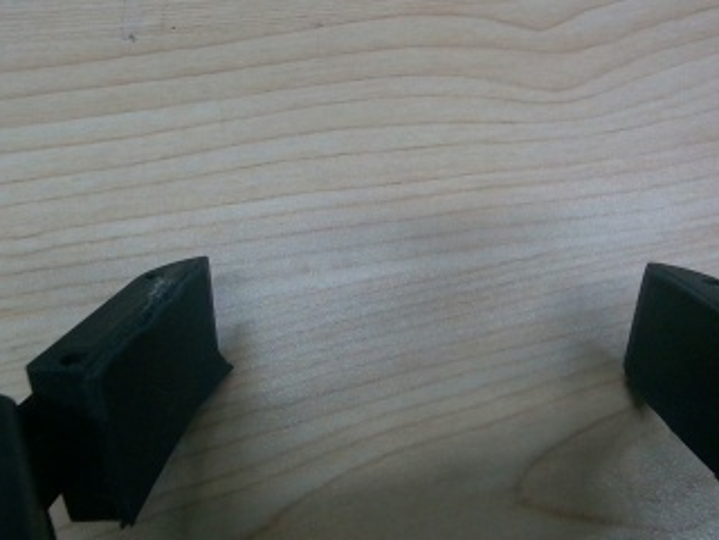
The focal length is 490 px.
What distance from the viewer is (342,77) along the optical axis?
13.6 centimetres

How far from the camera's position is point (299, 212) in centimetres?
11.7

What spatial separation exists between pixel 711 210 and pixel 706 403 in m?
0.067

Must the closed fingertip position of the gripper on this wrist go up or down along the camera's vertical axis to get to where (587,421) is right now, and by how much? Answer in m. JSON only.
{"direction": "down", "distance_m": 0.022}

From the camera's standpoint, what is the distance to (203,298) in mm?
84

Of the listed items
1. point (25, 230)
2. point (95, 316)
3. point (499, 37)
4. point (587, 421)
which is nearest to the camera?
point (95, 316)

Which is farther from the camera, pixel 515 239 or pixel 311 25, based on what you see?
pixel 311 25

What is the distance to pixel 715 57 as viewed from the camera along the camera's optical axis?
136mm

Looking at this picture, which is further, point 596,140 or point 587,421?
point 596,140

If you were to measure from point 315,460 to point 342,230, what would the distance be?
0.050m

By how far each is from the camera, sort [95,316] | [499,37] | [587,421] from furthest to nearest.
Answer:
1. [499,37]
2. [587,421]
3. [95,316]

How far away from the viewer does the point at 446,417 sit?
95mm

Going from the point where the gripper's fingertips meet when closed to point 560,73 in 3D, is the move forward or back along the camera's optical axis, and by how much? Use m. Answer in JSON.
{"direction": "forward", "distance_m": 0.021}

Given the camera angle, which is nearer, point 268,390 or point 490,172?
point 268,390

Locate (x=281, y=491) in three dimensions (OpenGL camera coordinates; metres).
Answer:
(-0.014, -0.041, -0.091)

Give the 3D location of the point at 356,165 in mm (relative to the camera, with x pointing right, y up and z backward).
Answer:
(-1, 26, -123)

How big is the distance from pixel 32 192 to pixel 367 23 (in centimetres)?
10.2

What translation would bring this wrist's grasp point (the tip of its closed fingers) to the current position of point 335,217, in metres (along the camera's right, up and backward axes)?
(-0.019, 0.020, -0.003)

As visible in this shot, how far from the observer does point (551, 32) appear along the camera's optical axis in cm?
14.2

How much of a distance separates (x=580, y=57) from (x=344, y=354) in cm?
10.9

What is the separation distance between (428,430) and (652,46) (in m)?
0.129

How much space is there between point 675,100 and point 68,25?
17.7 cm

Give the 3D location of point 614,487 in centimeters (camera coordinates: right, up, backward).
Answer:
(4.8, -4.0, -8.8)

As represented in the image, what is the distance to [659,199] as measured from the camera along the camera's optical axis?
0.116 metres

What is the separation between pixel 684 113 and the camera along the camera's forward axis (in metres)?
0.127

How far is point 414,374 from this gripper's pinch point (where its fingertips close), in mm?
20

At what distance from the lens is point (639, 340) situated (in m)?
0.088
